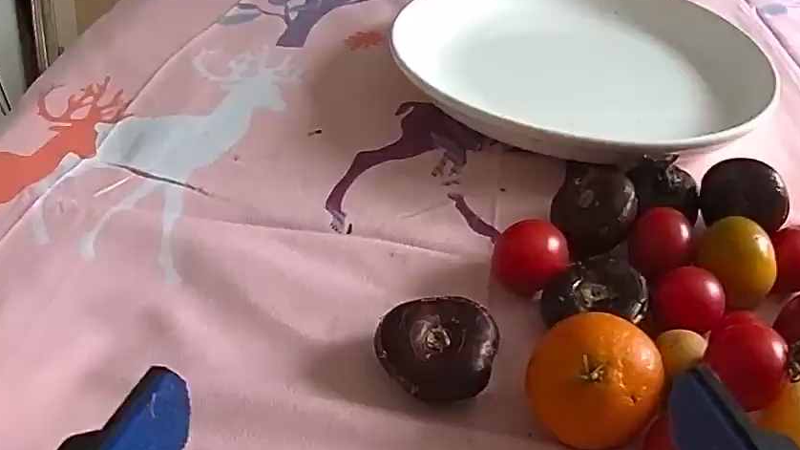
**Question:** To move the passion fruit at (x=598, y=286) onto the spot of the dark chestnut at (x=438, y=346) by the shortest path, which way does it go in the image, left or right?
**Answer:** Left

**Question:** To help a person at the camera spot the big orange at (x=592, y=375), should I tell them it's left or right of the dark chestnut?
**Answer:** Right

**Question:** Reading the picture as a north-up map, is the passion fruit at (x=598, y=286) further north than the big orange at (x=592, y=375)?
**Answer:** Yes

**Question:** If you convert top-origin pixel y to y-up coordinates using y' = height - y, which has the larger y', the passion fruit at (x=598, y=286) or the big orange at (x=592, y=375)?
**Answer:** The passion fruit

